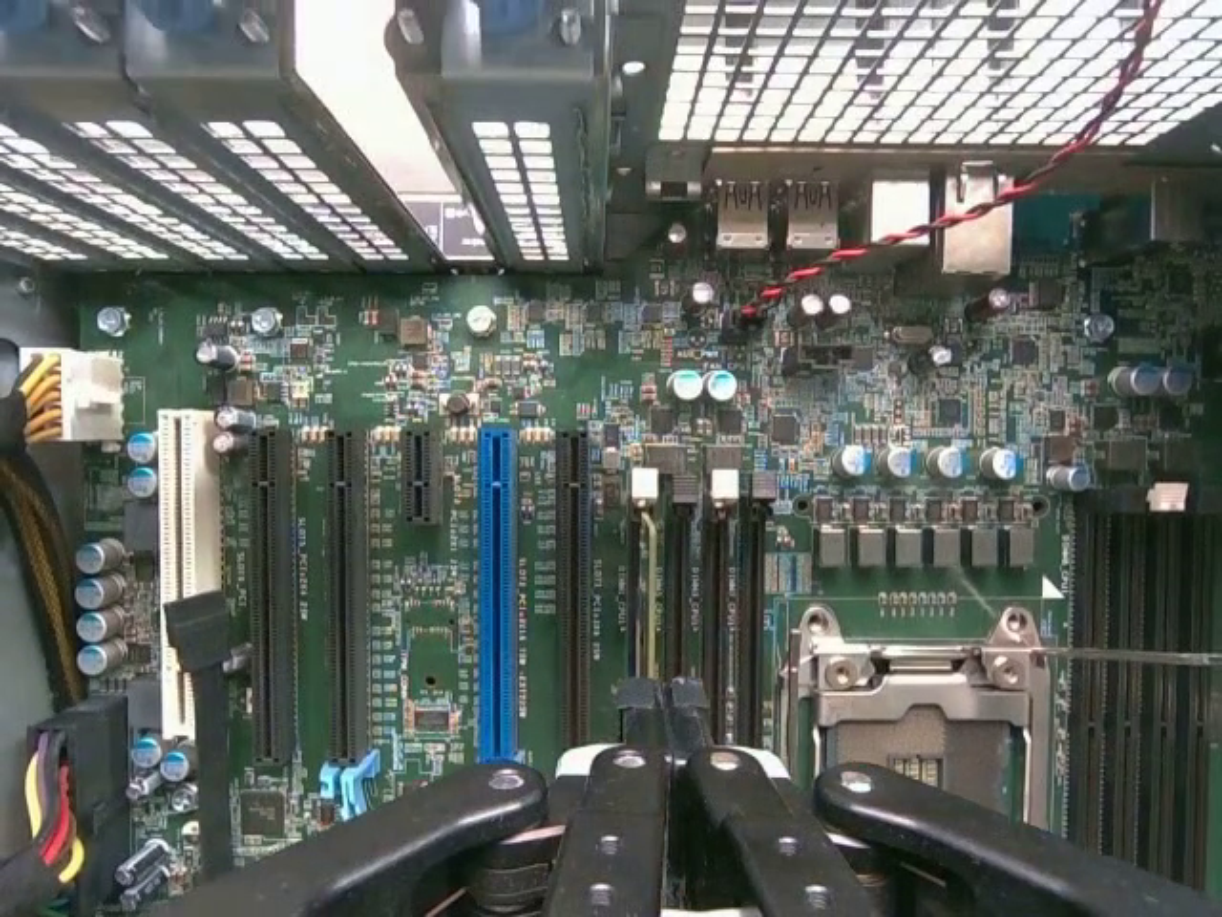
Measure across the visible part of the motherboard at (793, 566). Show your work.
Physical size: about 30.9 cm
Opposite edges: (96, 574), (1209, 562)
Apparent size = sqrt((1209 - 96)^2 + (574 - 562)^2) = 1113 px
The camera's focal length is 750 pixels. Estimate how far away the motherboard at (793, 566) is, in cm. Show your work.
Depth = focal length * physical size / apparent size = 750 * 30.9 / 1113 = 20.8 cm
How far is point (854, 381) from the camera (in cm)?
20.7
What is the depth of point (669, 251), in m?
0.200
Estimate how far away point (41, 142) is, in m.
0.117
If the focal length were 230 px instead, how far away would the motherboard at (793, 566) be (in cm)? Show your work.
Depth = focal length * physical size / apparent size = 230 * 30.9 / 1113 = 6.4 cm
